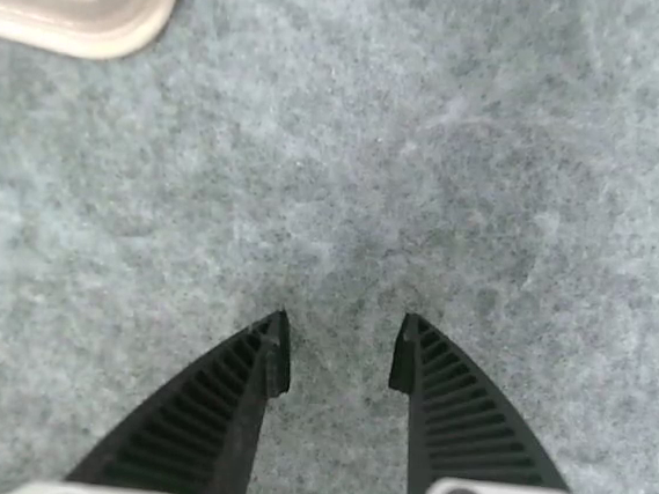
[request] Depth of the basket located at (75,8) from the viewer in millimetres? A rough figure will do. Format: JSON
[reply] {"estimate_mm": 116}
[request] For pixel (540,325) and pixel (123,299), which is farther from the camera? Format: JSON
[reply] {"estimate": "pixel (540,325)"}
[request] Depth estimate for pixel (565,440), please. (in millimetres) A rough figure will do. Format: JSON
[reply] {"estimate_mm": 148}
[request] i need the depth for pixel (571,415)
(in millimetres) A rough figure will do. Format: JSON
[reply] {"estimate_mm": 148}
